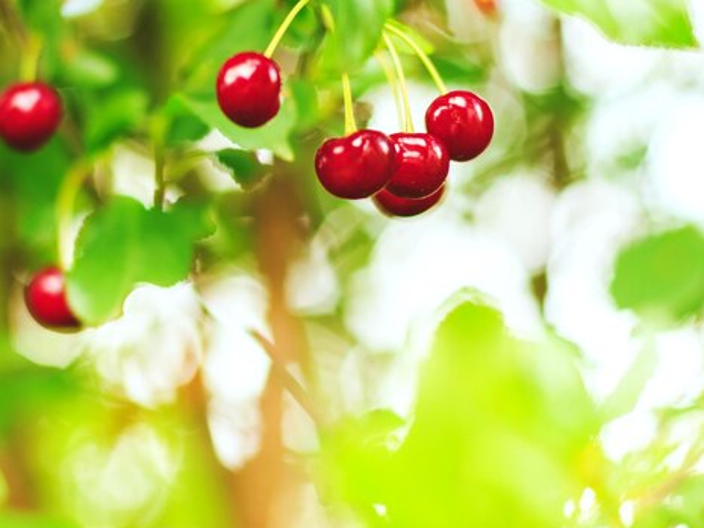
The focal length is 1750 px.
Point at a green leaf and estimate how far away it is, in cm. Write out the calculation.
Position in the image: (130, 253)
Edges: (68, 294), (202, 208)
Apparent size = √((202 − 68)² + (294 − 208)²) = 159 px
True size ≈ 4.5 cm
Distance = focal length × true size ÷ apparent size = 1750 × 4.5 ÷ 159 = 49.5 cm
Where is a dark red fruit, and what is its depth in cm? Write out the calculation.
Position in the image: (355, 164)
Edges: (318, 176), (392, 153)
Apparent size = √((392 − 318)² + (176 − 153)²) = 77 px
True size ≈ 2.0 cm
Distance = focal length × true size ÷ apparent size = 1750 × 2.0 ÷ 77 = 45.5 cm
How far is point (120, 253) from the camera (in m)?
0.496
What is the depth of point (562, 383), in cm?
35.9
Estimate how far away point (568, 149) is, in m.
0.773
